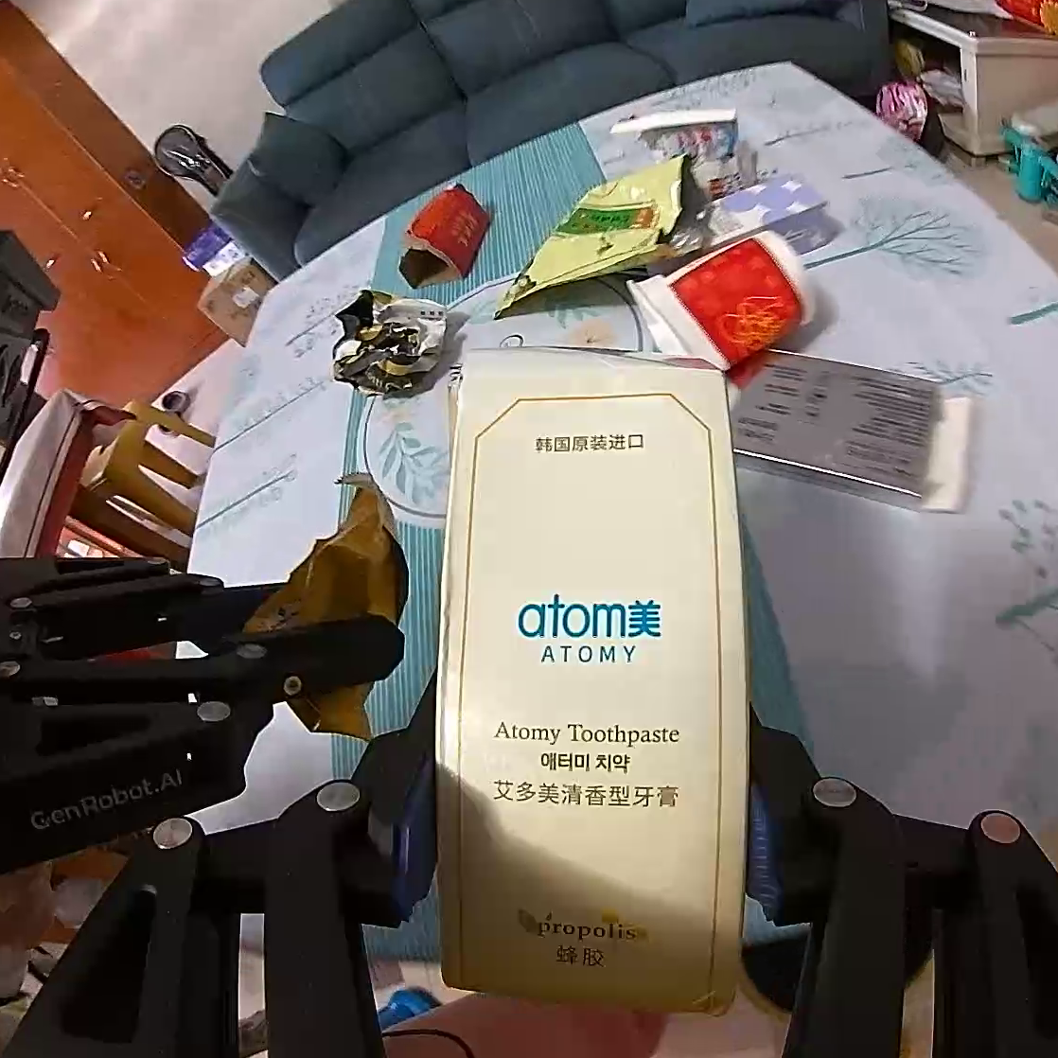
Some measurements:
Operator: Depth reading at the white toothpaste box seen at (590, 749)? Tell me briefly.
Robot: Maybe 8.7 cm.
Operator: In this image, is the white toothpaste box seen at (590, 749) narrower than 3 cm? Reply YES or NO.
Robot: NO
